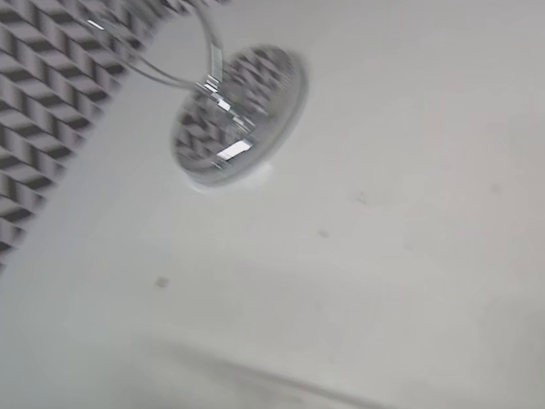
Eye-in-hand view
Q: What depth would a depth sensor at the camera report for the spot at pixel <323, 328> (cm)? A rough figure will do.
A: 27cm
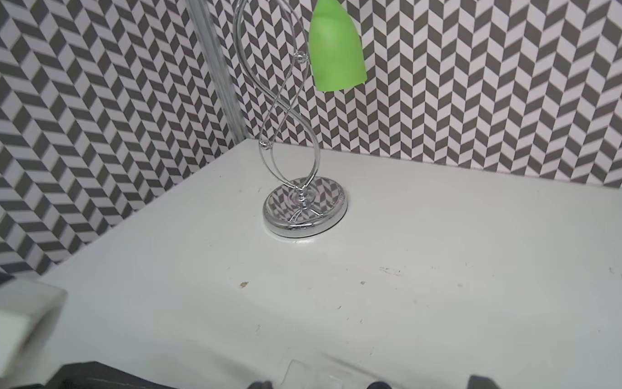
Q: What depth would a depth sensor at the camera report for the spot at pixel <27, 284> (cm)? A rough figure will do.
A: 15cm
